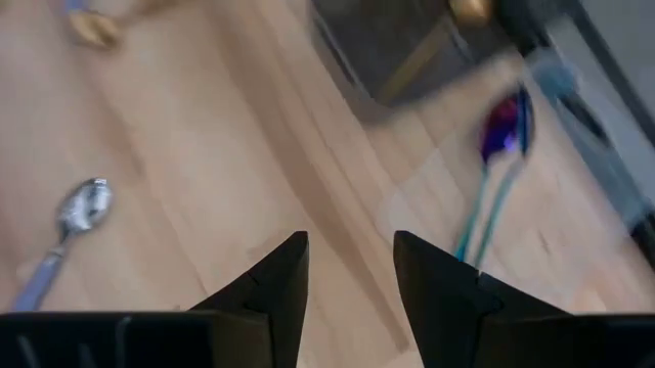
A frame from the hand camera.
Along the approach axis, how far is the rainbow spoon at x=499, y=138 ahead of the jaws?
20.8 cm
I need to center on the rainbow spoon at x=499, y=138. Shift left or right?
right
